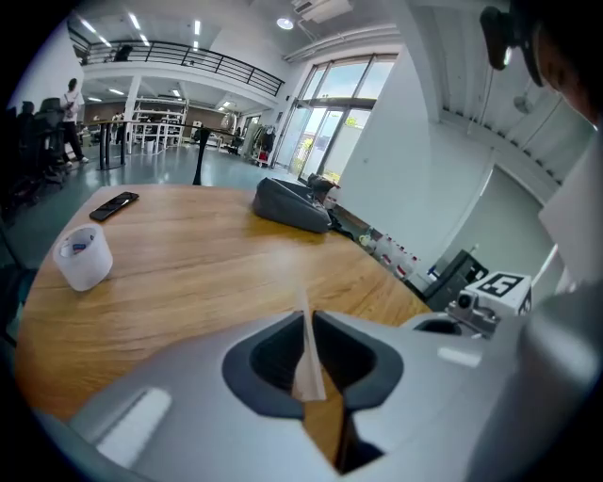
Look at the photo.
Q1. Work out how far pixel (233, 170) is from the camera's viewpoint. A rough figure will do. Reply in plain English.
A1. Somewhere near 3.1 m.

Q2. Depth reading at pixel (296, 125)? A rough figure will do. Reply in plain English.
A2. Maybe 3.8 m.

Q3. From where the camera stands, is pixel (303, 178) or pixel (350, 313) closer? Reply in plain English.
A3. Pixel (350, 313) is in front.

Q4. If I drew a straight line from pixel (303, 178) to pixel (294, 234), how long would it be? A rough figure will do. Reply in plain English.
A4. My estimate is 4.0 m.

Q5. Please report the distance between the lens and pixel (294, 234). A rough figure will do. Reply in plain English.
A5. It's roughly 0.5 m from the lens.

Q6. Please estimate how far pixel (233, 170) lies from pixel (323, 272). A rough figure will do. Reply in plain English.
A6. approx 3.7 m

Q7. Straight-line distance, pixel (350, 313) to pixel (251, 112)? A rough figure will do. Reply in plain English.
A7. Best guess: 7.1 m.

